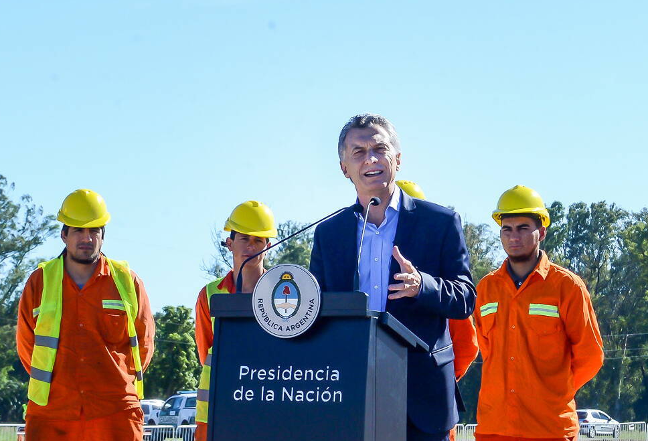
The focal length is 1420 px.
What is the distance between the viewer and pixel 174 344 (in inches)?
2606

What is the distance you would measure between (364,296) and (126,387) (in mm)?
4030

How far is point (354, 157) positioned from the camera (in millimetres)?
5621

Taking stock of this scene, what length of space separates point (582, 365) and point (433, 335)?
3.07m

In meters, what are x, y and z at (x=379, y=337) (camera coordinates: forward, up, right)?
(5.18, -0.43, 0.20)

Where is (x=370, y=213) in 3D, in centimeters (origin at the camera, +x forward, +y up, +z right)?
(577, 3, 19)

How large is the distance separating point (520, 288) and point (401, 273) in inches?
133

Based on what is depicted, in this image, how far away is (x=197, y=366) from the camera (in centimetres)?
6925

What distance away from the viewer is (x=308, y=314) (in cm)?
513

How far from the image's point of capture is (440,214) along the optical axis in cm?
581

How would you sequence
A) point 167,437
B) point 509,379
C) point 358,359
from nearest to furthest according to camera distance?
point 358,359, point 509,379, point 167,437

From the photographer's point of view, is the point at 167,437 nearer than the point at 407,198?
No

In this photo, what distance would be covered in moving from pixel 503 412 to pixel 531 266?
3.06ft

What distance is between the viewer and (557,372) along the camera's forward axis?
27.5ft

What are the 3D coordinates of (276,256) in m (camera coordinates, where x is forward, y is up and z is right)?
(39.98, -1.02, -1.34)

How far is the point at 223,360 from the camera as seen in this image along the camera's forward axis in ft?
17.3

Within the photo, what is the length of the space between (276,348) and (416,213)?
96 cm

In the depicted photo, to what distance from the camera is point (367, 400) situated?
503 cm

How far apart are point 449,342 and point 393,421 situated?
0.68 m

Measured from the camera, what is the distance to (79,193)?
8.96 metres

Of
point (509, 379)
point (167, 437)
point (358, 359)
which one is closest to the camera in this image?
point (358, 359)

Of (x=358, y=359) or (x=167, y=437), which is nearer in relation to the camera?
(x=358, y=359)

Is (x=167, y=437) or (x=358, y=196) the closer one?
(x=358, y=196)
